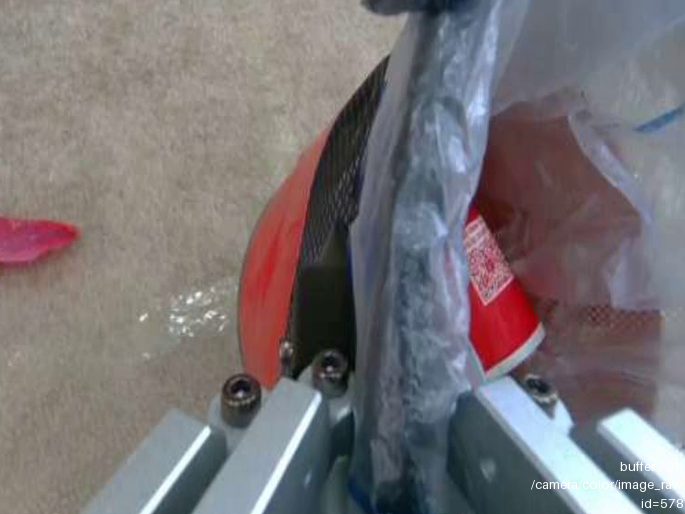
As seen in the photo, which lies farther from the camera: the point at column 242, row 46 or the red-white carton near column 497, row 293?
point at column 242, row 46
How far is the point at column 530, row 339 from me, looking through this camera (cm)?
20.9
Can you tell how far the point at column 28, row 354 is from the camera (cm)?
35.0
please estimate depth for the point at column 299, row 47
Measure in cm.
57.9
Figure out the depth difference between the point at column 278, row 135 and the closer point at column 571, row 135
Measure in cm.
32.8
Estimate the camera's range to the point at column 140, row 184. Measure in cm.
43.3
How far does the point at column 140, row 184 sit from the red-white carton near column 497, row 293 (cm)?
35.7
